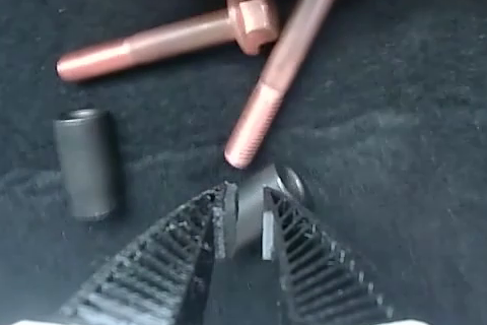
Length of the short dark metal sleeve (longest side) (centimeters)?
~3.9 cm.
